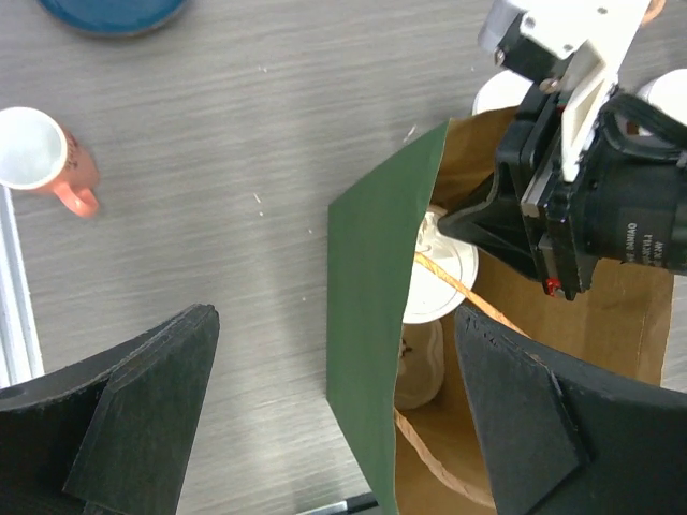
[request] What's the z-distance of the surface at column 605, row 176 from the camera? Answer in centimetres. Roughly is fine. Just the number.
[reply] 18
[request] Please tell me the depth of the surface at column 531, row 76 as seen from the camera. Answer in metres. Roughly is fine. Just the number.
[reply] 0.16
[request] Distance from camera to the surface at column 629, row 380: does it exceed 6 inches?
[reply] No.
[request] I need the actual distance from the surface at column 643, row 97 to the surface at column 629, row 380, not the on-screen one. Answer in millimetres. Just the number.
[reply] 558
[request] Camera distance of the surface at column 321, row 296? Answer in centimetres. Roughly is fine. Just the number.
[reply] 45
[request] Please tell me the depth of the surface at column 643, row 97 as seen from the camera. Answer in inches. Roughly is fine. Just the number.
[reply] 20
